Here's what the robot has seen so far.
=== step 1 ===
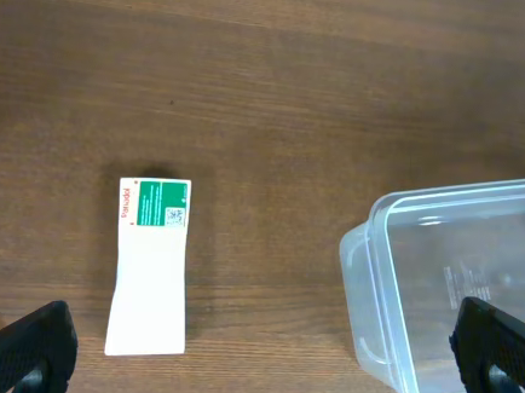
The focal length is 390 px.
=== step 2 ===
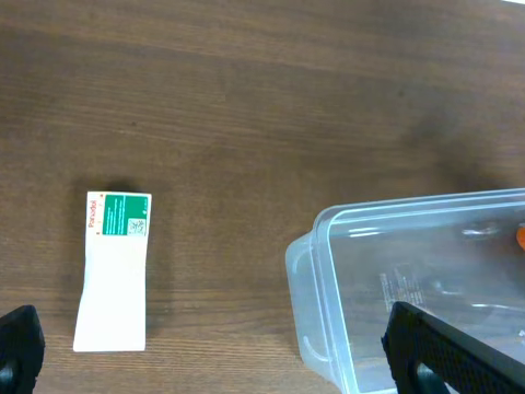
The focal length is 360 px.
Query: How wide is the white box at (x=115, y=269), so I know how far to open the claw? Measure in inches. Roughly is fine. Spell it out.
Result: Two inches
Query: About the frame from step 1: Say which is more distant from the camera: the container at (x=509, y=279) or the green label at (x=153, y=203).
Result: The container
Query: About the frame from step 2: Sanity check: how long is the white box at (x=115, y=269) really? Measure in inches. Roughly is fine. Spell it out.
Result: Five inches
